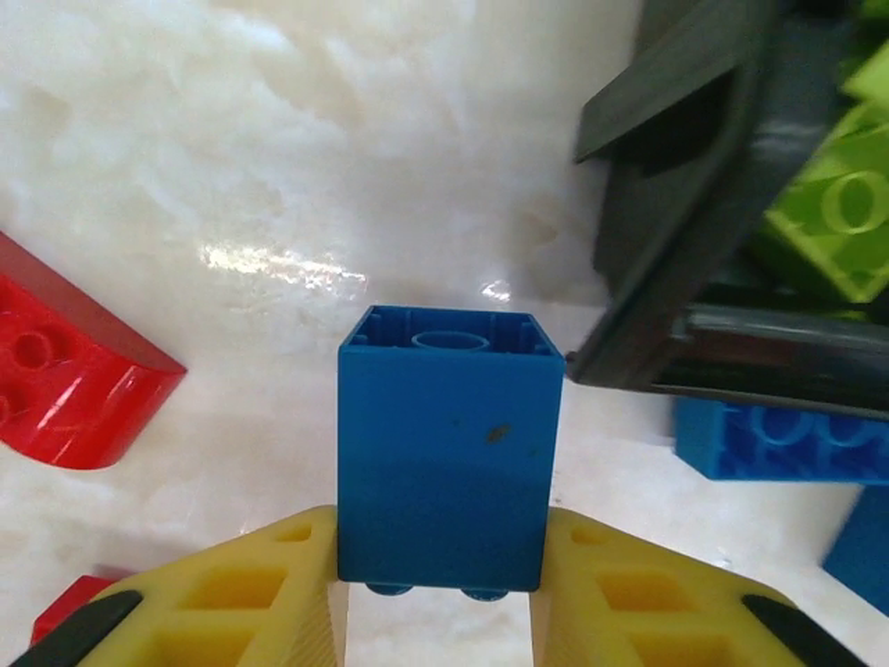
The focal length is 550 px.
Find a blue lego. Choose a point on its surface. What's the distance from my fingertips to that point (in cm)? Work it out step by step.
Where the fingertips would meet: pixel (440, 537), depth ≈ 9.4 cm
Blue lego: pixel (452, 392), depth ≈ 7.8 cm
Forward = object depth − fingertip depth = 7.8 − 9.4 = -1.6 cm
Right of the fingertips ≈ 0.2 cm
Down from the fingertips ≈ -2.6 cm
Distance = √(forward² + right² + down²) = √((-1.6)² + 0.2² + (-2.6)²) = 3.1 cm
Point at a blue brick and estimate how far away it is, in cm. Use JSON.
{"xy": [856, 562], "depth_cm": 14.9}
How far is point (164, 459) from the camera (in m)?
0.143
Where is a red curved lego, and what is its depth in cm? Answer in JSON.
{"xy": [85, 382], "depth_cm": 12.1}
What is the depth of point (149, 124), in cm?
13.1
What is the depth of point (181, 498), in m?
0.144
